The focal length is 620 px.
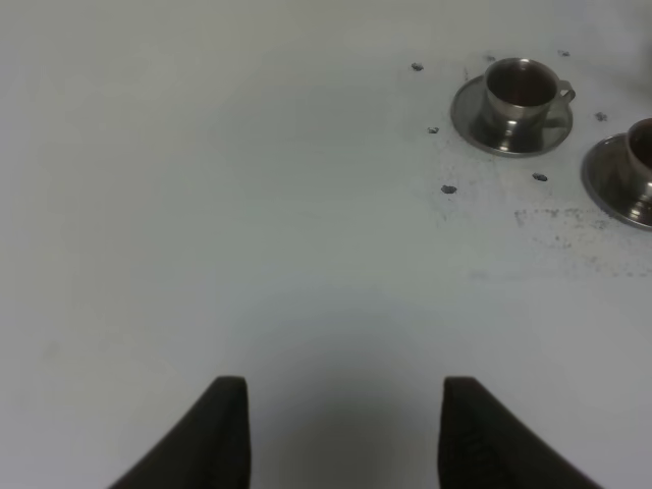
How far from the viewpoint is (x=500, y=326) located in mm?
410

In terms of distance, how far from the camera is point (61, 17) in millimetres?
584

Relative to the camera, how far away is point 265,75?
0.54 m

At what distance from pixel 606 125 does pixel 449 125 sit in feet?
0.42

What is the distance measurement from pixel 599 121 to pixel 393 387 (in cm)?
29.4

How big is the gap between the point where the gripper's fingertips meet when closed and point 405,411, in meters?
0.27

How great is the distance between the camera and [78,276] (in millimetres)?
428

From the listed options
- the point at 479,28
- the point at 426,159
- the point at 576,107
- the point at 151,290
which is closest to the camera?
the point at 151,290

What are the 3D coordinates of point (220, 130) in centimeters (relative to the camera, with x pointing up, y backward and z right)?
(9.6, -50.5, -9.1)

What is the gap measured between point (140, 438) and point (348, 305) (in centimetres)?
15.3

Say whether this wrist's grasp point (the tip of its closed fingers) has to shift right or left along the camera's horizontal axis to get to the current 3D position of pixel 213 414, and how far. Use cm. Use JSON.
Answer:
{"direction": "left", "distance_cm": 2.3}

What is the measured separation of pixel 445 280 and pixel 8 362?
0.29 metres

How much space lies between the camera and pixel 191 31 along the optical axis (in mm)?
574

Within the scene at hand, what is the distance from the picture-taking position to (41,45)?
0.56 m

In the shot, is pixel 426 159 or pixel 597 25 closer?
pixel 426 159

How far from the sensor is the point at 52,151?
491 millimetres

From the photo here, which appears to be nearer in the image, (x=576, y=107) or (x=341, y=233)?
(x=341, y=233)

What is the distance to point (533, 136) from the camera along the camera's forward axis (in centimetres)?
48.9

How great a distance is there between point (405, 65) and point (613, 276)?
0.830 ft

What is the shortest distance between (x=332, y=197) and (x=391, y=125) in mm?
90

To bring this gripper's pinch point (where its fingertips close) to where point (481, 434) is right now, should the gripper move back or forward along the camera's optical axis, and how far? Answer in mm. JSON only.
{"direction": "back", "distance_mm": 28}

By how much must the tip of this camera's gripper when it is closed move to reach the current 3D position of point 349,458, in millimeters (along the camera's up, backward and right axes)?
(-92, -238, 7)

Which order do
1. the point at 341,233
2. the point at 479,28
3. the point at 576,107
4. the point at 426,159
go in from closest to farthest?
the point at 341,233 < the point at 426,159 < the point at 576,107 < the point at 479,28

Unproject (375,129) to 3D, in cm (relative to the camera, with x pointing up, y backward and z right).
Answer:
(9.7, -50.8, 3.6)

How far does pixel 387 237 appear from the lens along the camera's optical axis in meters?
0.45

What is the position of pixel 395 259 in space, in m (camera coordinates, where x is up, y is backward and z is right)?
(-0.008, -0.438, 0.046)

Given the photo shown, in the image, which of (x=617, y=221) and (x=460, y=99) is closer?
(x=617, y=221)
